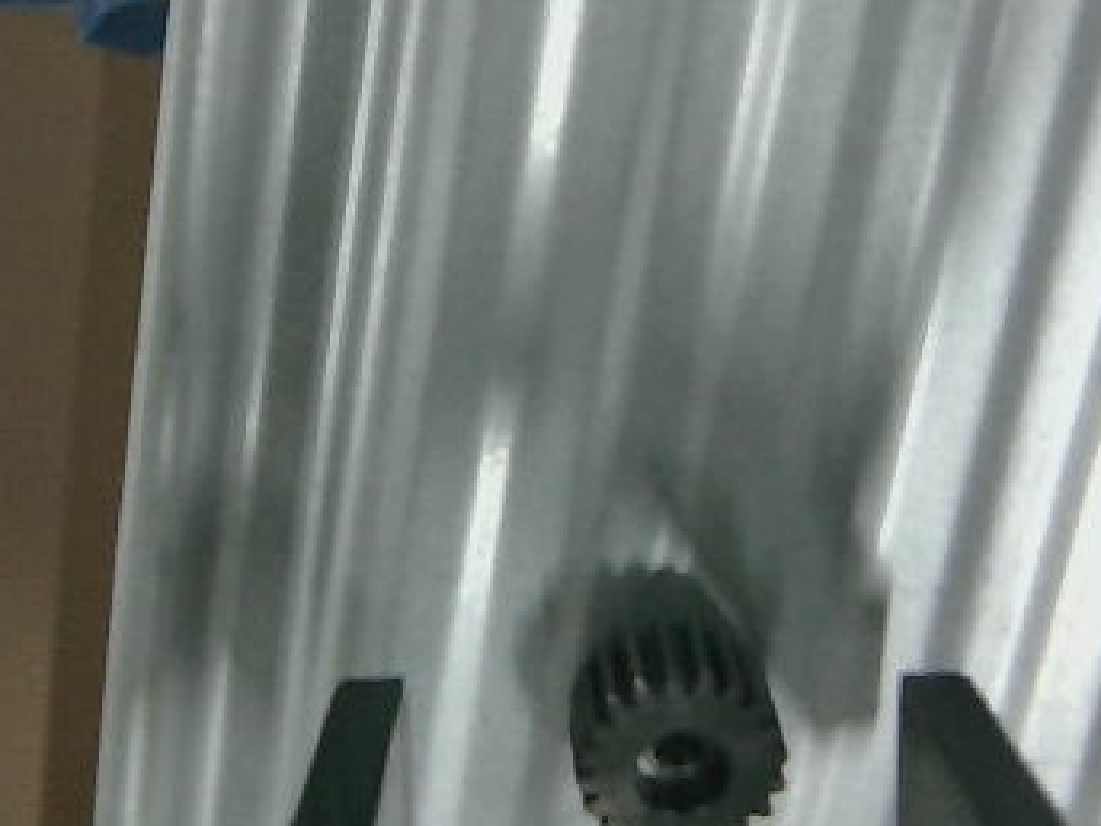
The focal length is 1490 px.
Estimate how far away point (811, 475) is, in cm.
15.5
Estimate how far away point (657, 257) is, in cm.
15.0
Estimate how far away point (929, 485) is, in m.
0.156
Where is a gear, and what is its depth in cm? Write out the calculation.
Pixel: (673, 715)
Edges: (571, 712), (772, 712)
Size in pixels = 772 - 571 = 201 px
Real size ≈ 2.1 cm
Distance = focal length * real size / size in pixels = 1490 * 2.1 / 201 = 15.6 cm
